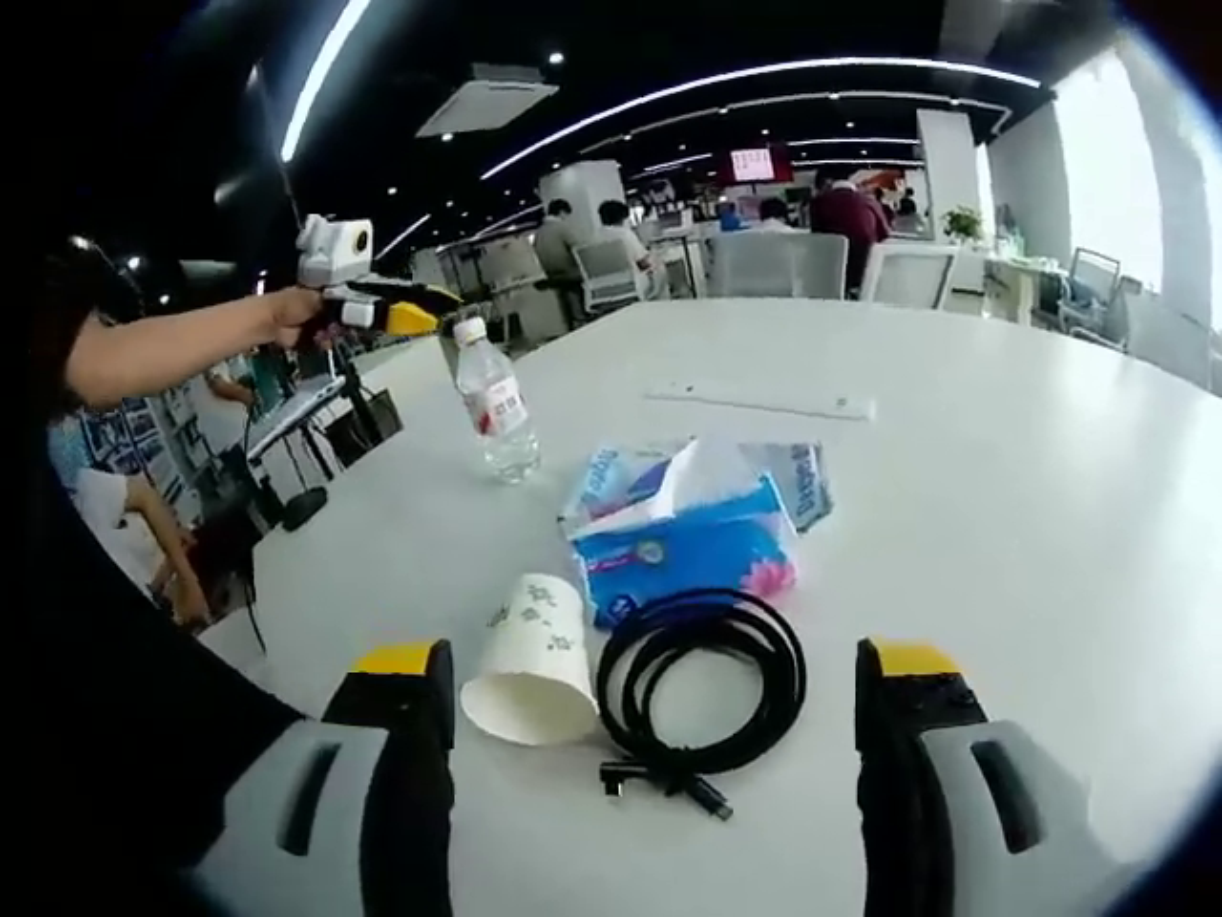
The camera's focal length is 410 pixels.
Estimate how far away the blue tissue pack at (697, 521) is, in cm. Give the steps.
True span ≈ 9.0 cm
Edges: (682, 442), (709, 584)
Span in the image = sqrt((709 - 682)^2 + (584 - 442)^2) = 145 px
Depth = focal length * true span / span in the image = 410 * 9.0 / 145 = 25.4 cm
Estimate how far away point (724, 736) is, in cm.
17.6
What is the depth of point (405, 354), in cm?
168.9
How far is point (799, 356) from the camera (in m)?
0.580
